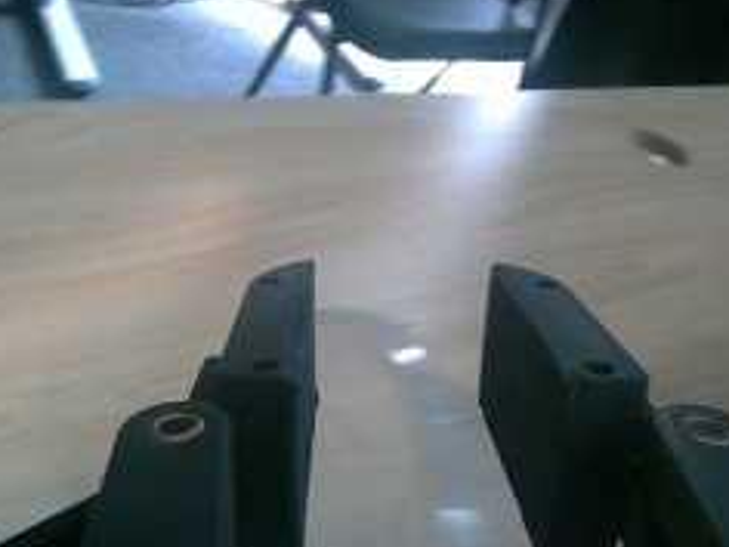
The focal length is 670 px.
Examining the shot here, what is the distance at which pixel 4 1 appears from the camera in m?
1.600

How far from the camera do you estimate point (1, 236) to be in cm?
27.9

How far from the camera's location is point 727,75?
5.068 ft

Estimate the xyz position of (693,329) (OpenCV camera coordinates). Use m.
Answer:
(0.180, 0.031, 0.373)

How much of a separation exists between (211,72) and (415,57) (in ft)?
2.442

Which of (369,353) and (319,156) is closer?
(369,353)

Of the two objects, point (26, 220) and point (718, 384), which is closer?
point (26, 220)

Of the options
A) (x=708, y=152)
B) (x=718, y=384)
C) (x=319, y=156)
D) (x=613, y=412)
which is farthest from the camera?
(x=708, y=152)

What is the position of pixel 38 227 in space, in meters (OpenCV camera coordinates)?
(-0.144, -0.020, 0.289)

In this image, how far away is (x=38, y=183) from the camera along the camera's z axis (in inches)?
12.18

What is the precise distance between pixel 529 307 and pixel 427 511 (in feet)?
0.573

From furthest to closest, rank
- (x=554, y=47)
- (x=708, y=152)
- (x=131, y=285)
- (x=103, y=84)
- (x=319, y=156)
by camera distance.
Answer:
(x=554, y=47) > (x=103, y=84) > (x=708, y=152) > (x=319, y=156) > (x=131, y=285)

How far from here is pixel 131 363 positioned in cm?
25.2

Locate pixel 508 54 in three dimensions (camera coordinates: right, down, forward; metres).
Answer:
(0.236, -0.363, 1.133)

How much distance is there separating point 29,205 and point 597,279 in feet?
0.972

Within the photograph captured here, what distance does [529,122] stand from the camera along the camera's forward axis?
505 millimetres

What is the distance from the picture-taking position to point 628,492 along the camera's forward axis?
76 millimetres

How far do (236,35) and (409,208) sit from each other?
157.3cm

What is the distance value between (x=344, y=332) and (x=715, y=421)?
0.755ft

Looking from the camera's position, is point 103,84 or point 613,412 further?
point 103,84

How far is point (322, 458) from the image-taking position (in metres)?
0.246

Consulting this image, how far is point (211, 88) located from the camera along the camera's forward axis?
5.120 ft

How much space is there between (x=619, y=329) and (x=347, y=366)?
15.8 cm
